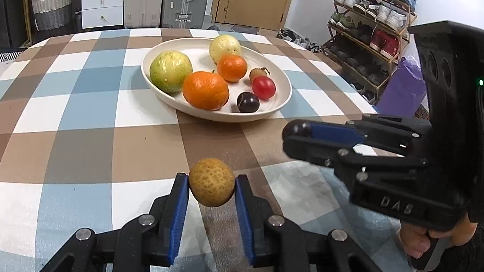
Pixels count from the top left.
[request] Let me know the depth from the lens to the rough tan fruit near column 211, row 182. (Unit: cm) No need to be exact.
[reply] 10
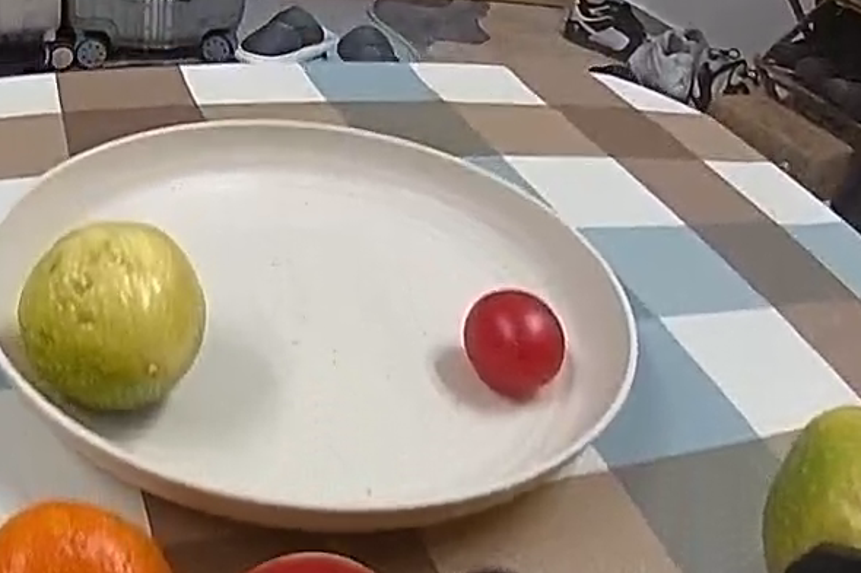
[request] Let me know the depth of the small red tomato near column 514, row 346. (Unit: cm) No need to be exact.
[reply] 29
